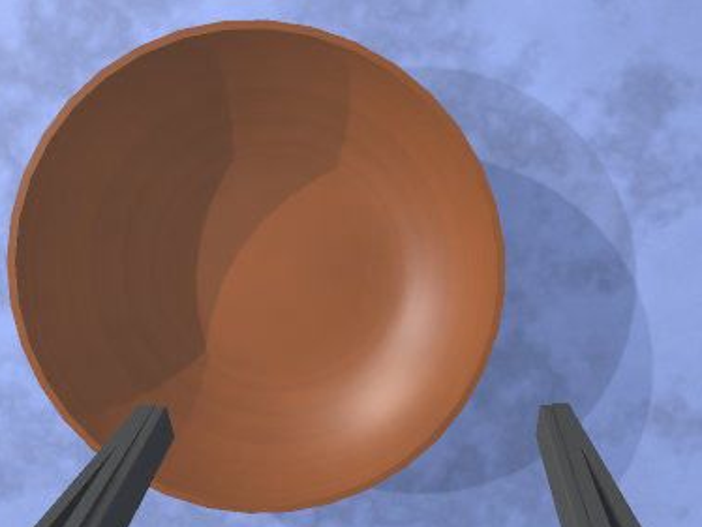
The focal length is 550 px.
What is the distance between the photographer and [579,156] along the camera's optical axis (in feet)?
0.75

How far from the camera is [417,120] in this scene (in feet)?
0.67

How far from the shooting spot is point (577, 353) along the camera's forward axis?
9.30 inches

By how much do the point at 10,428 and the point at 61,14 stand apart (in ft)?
0.59

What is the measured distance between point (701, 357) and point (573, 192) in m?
0.09

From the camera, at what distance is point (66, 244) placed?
0.733 ft

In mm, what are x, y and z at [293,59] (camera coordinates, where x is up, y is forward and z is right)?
(76, 207, -21)

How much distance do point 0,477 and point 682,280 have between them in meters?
0.31

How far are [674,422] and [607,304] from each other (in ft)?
0.20

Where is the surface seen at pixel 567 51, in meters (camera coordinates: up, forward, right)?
(0.090, 0.226, 0.092)

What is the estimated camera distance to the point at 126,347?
0.23 meters

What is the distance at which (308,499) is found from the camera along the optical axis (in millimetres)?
210

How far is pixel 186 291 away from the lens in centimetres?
24.3

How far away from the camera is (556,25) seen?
0.741ft
